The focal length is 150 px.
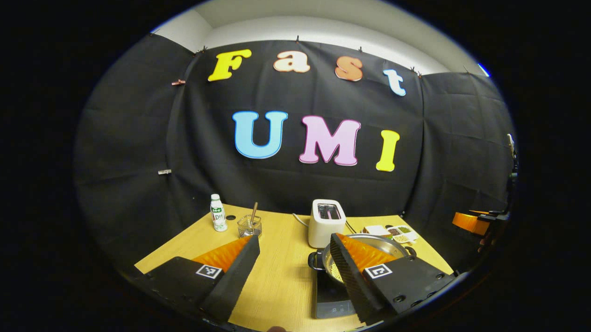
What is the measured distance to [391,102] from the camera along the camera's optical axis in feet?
2.60

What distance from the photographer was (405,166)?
0.84 metres

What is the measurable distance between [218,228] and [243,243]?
1.896 feet

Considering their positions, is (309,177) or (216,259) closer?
(216,259)

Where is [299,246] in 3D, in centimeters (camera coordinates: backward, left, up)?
(-54.4, -1.4, -37.9)

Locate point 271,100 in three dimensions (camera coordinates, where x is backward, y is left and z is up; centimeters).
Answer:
(-84.3, 14.8, 45.9)

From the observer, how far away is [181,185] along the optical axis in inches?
32.47

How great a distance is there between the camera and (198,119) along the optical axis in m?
0.81

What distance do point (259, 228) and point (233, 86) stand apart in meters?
0.98

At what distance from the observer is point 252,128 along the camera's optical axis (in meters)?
0.86

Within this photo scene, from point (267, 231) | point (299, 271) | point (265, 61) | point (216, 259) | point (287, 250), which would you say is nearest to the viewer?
point (216, 259)

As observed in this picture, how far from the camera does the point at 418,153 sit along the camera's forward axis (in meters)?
0.81

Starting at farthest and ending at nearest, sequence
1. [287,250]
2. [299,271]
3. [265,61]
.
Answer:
[265,61]
[287,250]
[299,271]

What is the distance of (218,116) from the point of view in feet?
2.80

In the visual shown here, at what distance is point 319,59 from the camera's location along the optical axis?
0.79 metres

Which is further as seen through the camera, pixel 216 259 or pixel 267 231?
pixel 267 231

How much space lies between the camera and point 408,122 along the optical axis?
79.7 centimetres

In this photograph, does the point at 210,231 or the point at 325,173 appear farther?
the point at 325,173

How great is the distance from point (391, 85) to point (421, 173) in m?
0.76

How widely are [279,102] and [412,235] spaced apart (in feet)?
3.63

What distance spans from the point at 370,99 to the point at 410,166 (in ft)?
1.94

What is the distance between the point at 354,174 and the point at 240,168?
2.321 ft

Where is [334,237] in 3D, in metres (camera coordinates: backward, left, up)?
(-0.131, -0.039, -0.080)
